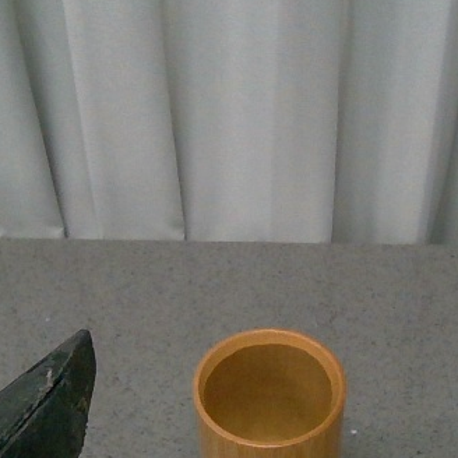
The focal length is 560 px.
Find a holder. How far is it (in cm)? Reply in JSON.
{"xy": [268, 444], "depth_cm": 25.8}
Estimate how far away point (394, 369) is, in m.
0.472
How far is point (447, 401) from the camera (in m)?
0.443
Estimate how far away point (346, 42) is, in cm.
55.8
